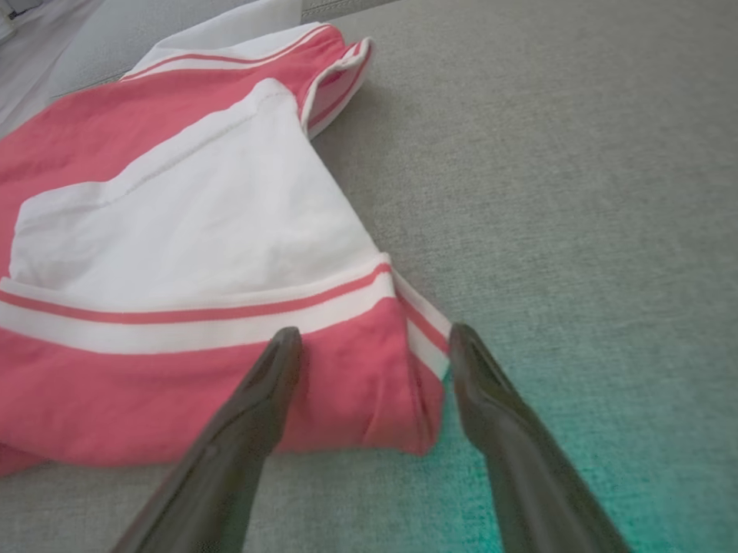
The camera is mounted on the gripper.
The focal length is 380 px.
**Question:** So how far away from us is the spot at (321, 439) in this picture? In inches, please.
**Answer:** around 3.9 in

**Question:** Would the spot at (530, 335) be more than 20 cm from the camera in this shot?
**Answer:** no

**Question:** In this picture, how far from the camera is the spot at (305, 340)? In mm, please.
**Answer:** around 108 mm

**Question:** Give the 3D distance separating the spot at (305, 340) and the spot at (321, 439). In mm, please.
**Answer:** around 28 mm

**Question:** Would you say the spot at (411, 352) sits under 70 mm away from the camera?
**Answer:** no

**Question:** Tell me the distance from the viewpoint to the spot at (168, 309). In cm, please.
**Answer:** around 12.1 cm

